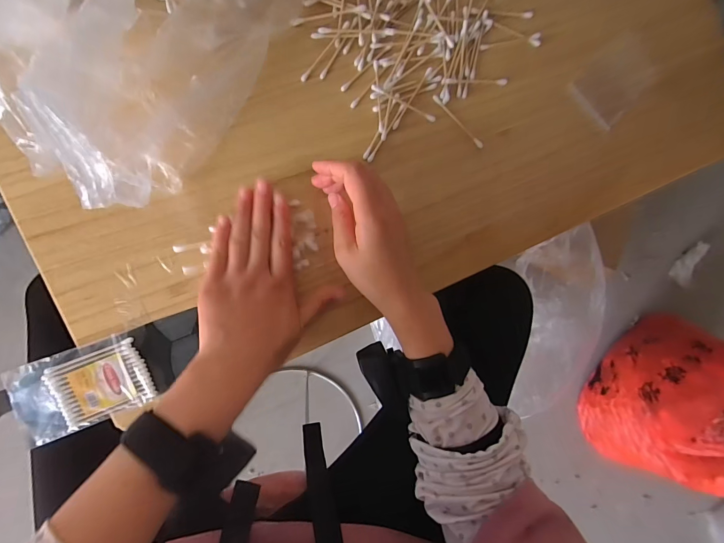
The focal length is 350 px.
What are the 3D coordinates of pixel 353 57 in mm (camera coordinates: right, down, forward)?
(-9, -209, 338)

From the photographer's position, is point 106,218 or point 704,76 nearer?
point 106,218

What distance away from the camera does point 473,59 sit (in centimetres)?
36.0

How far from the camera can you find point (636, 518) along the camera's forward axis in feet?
3.304

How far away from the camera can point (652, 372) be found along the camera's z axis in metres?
0.800

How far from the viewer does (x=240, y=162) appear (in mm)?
321

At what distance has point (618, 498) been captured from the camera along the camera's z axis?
1.007 m

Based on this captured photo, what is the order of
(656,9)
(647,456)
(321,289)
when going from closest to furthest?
(321,289), (656,9), (647,456)

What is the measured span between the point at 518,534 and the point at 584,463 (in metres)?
0.972

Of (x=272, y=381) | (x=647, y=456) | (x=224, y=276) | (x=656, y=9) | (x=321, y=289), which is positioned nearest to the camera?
(x=224, y=276)

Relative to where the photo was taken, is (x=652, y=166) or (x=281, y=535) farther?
(x=652, y=166)

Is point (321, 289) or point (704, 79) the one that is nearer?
point (321, 289)

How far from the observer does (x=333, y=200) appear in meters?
0.310

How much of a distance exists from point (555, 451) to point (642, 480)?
0.934 ft

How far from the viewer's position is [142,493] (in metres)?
0.204

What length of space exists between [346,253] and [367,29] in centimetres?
22.7

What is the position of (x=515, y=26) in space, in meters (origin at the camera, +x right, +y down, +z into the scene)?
(0.165, -0.264, 0.372)

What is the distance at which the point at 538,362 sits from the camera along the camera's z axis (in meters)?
0.739

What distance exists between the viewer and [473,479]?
283mm

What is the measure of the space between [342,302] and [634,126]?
1.281 ft

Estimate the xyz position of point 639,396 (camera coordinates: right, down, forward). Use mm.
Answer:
(700, 315, 873)

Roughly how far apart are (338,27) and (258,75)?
9.2 cm

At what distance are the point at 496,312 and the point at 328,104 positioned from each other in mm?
290
